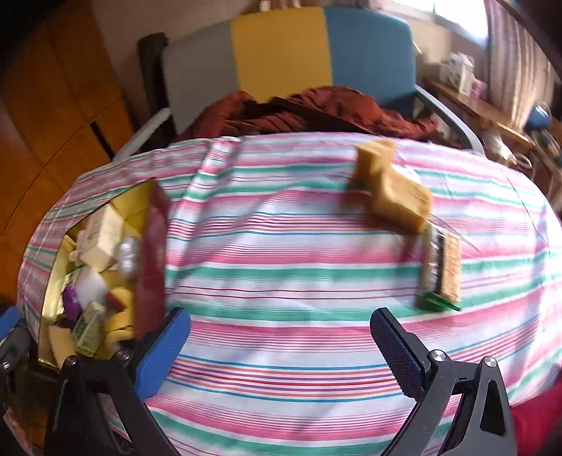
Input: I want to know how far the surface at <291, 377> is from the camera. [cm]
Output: about 16.5 cm
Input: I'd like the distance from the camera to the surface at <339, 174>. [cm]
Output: about 30.2 cm
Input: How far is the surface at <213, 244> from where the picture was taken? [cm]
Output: about 25.5 cm
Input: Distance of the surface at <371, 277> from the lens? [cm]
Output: about 21.3 cm
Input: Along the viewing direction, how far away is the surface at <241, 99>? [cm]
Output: about 50.1 cm
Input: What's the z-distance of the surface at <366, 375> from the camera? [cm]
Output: about 15.7 cm
